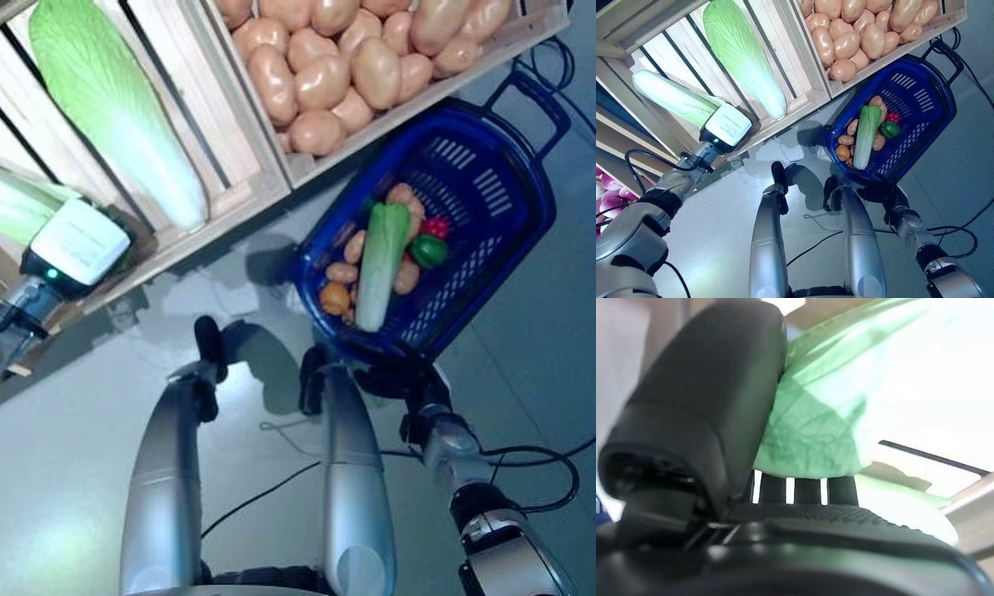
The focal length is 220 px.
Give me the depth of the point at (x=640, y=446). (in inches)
1.8 inches
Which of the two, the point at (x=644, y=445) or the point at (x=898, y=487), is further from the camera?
The point at (x=898, y=487)
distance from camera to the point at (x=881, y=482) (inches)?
10.9 inches
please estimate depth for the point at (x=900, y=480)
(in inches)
10.9 inches
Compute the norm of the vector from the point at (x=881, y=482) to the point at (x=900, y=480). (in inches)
0.9 inches
